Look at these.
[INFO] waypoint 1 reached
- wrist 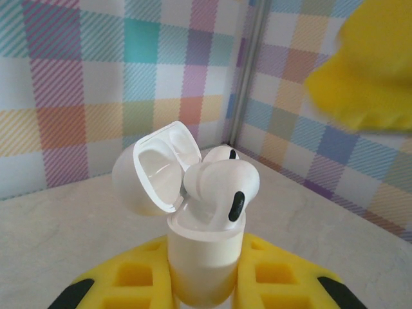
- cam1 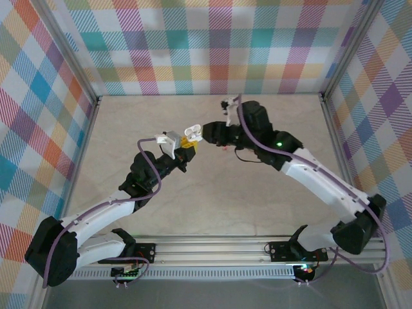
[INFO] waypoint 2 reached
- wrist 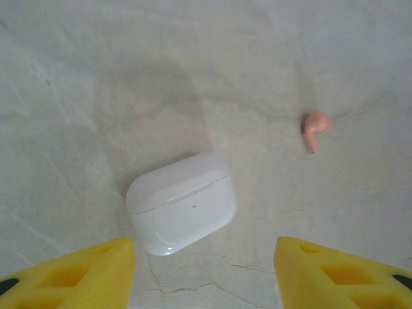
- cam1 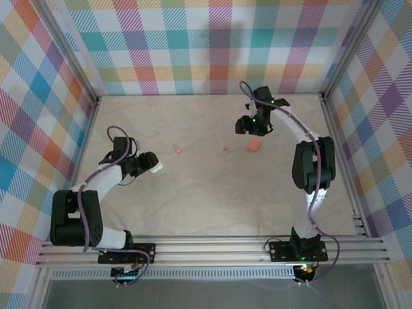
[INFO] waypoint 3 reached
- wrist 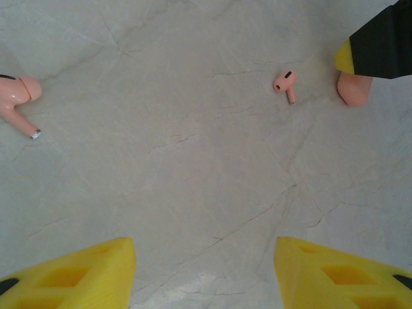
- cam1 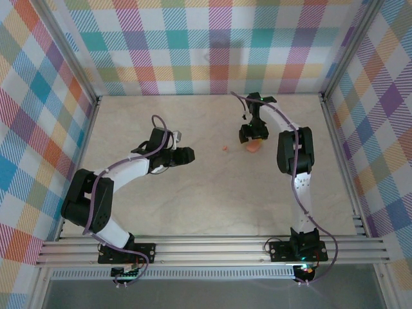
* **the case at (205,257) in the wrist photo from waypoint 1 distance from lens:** 61mm
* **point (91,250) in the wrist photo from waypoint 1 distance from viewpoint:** 401mm
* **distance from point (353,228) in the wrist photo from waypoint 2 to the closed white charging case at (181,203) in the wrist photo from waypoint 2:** 188mm
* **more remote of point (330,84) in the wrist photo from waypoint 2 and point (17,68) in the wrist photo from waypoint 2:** Point (330,84) in the wrist photo from waypoint 2
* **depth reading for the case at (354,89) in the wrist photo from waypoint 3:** 284mm
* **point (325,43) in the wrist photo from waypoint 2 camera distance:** 205mm
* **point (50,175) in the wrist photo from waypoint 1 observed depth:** 531mm
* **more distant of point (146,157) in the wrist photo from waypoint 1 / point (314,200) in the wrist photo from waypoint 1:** Point (314,200) in the wrist photo from waypoint 1
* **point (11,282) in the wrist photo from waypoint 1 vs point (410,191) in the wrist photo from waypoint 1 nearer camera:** Point (11,282) in the wrist photo from waypoint 1
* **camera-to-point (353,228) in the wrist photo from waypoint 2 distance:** 231mm
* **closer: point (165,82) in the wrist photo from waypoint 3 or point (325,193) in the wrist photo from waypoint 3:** Point (165,82) in the wrist photo from waypoint 3
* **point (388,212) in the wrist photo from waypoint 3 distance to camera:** 348mm
